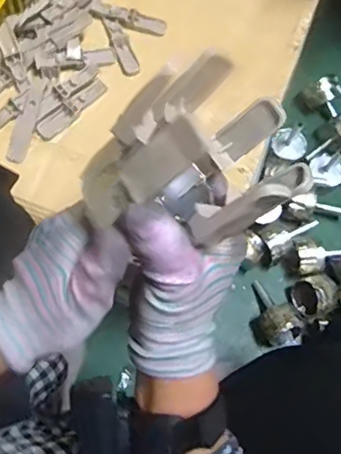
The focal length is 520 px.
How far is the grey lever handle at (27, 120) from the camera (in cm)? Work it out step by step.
Endpoints: (39, 77), (13, 163)
Physical size ≈ 10.4 cm
Apparent size = √((39 − 13)² + (163 − 77)²) = 90 px
Depth = focal length × physical size ÷ apparent size = 520 × 10.4 ÷ 90 = 60.1 cm
